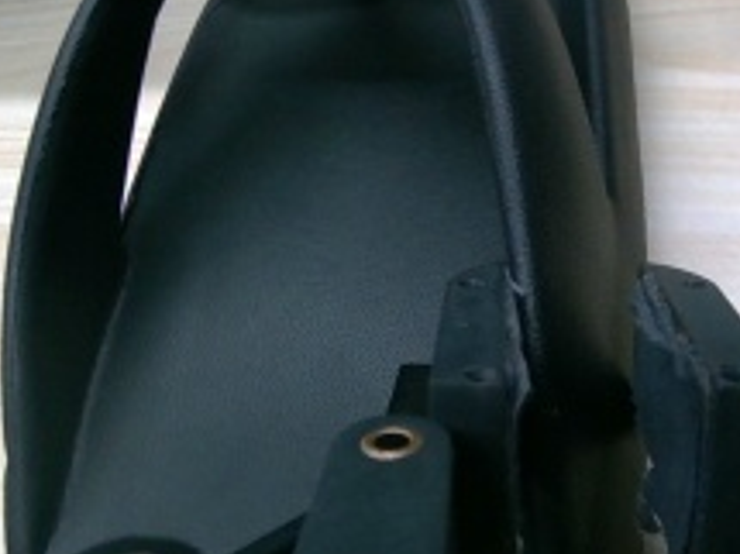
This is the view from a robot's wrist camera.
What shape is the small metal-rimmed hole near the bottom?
Round, looking oval at this angle
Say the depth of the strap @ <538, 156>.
85 millimeters
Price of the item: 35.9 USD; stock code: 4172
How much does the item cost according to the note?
35.9 USD
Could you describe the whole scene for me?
A black, leather-like item with long curved bands fills most of the view, resting on a pale surface with a faint wood-like grain. Dark gripper-like parts reach in from the lower right, on either side of one of the bands. The picture is rather blurry and dim.
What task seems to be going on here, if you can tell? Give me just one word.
Unclear
